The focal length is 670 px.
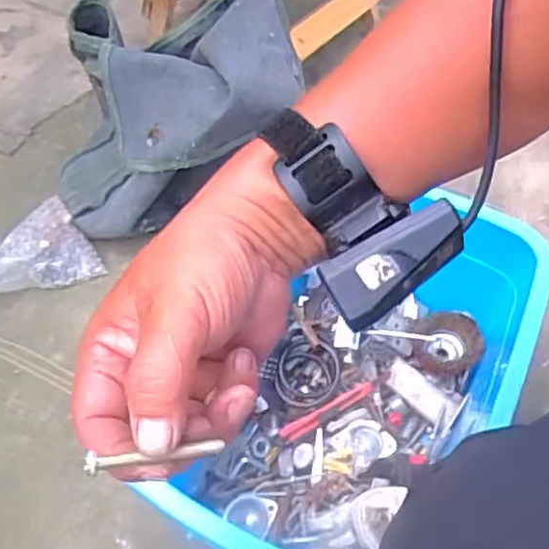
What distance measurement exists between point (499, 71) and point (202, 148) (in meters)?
0.46

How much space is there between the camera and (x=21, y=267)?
2.697 ft

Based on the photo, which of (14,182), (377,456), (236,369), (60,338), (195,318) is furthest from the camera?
(14,182)

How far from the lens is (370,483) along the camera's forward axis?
0.65 meters

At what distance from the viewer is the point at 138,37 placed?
1203mm

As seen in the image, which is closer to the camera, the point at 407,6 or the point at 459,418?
the point at 407,6

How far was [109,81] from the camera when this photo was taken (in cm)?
77.4

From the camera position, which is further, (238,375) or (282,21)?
(282,21)

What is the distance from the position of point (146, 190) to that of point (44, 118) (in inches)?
14.21

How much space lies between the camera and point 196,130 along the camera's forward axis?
69.7 centimetres

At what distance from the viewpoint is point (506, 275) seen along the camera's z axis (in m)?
0.67

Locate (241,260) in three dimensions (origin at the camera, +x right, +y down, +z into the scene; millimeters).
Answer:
(-14, -6, 291)

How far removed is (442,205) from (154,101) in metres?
0.51

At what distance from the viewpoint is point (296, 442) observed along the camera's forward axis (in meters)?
0.69

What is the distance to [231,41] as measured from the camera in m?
0.69

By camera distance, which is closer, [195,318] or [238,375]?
[195,318]

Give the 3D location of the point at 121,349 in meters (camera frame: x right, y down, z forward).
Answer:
(-0.065, 0.032, 0.287)

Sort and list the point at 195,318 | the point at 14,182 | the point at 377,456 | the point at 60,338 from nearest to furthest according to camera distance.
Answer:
the point at 195,318
the point at 377,456
the point at 60,338
the point at 14,182

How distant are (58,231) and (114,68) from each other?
224mm

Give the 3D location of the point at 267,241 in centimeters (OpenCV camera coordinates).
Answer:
(-0.3, -1.5, 30.6)

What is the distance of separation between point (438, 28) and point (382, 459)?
1.546 ft

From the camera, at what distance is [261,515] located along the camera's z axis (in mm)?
650

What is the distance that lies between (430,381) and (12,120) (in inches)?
29.56
